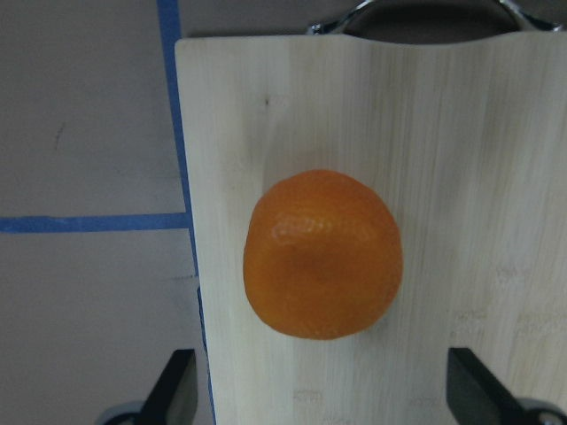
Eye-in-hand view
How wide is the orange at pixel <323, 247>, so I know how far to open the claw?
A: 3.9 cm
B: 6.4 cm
B
